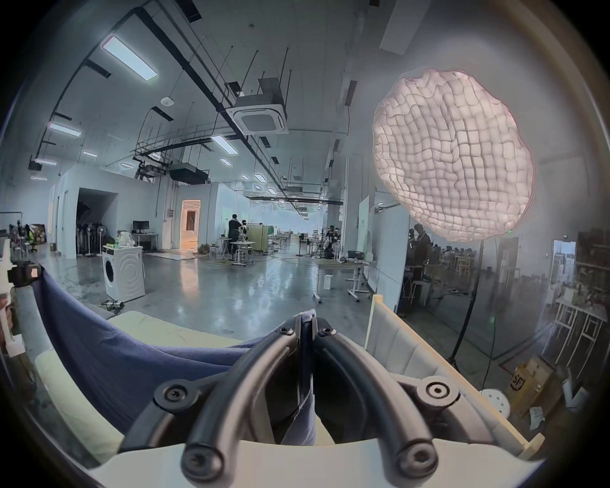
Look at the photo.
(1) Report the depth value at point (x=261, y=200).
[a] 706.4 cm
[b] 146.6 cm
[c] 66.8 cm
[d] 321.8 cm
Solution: a
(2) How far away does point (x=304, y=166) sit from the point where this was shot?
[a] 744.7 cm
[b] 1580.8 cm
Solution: a
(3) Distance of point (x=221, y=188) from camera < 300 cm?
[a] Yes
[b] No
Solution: b
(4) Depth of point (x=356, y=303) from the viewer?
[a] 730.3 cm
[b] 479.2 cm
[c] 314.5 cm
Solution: c
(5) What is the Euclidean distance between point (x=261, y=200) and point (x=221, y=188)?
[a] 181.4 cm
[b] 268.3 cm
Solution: a
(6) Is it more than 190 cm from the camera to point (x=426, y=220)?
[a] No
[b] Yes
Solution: a
